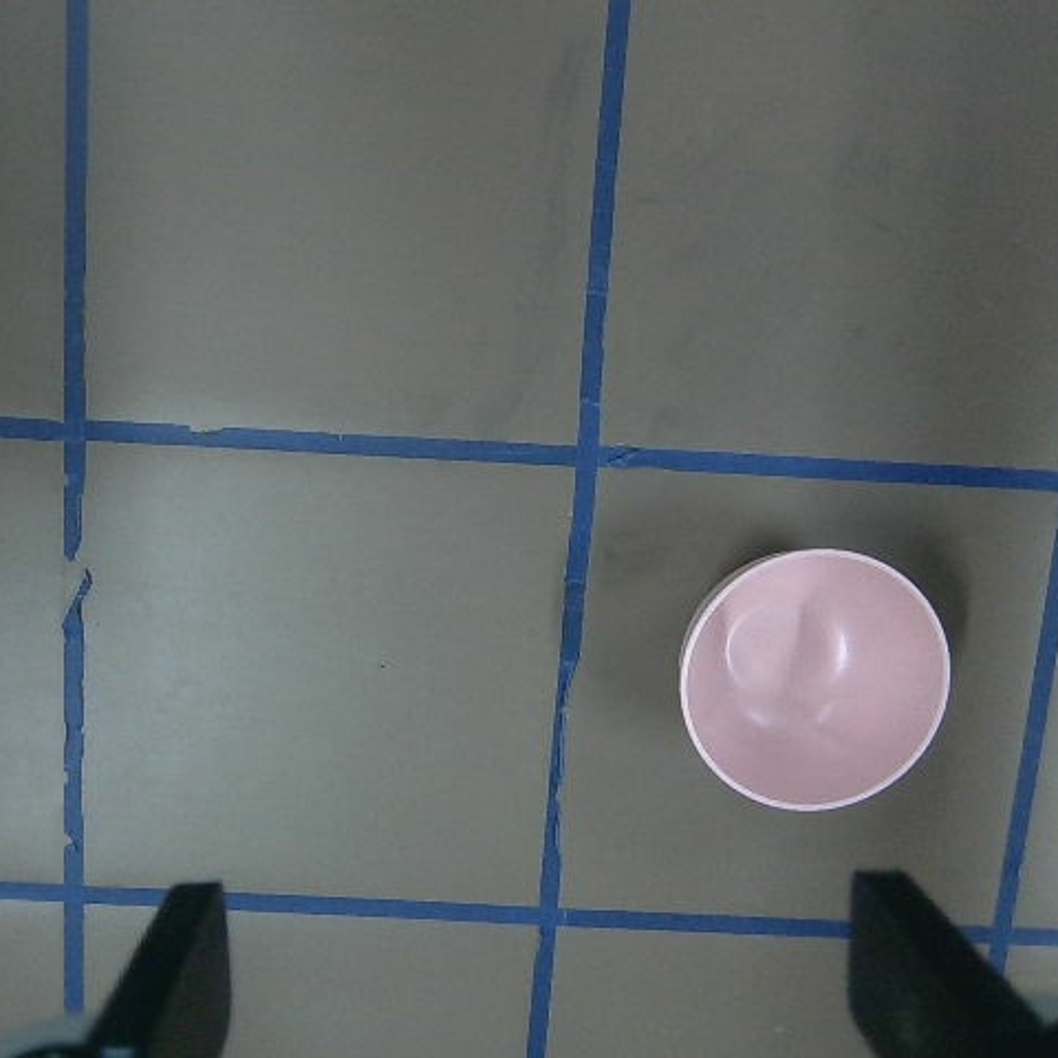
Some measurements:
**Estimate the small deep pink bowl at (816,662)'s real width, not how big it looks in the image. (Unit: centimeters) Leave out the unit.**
11.5

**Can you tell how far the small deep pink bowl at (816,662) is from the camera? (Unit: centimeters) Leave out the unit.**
49.4

